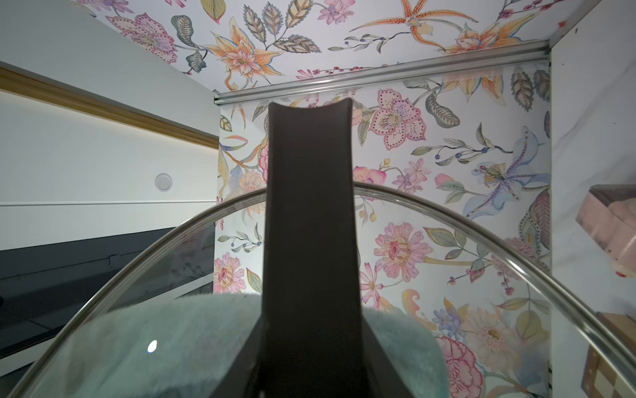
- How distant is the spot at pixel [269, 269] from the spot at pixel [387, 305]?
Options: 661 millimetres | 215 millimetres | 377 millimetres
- 661 millimetres
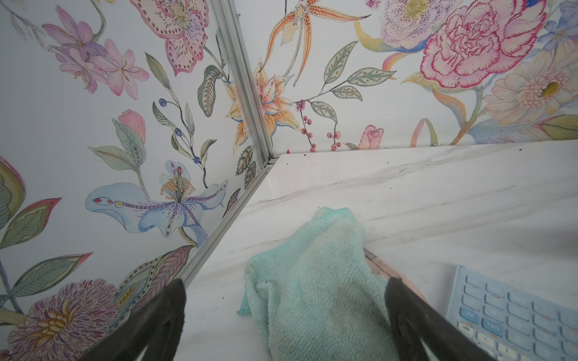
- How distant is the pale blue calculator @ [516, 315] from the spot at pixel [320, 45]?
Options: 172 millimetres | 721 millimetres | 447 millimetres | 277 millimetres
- 447 millimetres
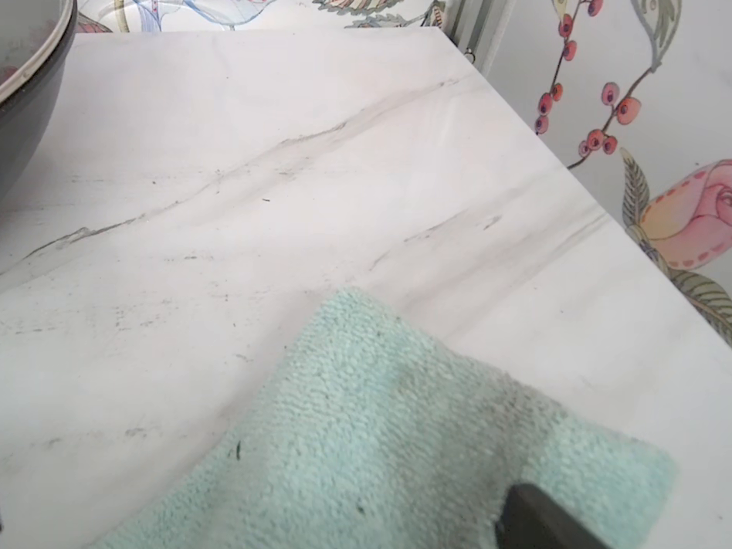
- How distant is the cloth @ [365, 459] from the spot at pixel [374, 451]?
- 3 millimetres.
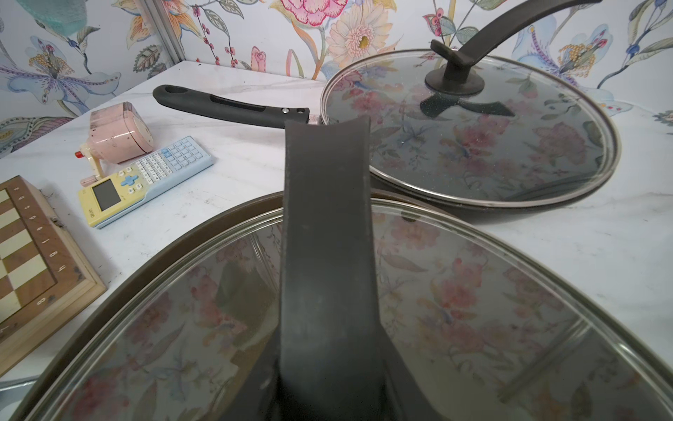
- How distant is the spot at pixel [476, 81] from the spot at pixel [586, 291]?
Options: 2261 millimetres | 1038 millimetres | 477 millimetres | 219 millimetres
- 219 millimetres
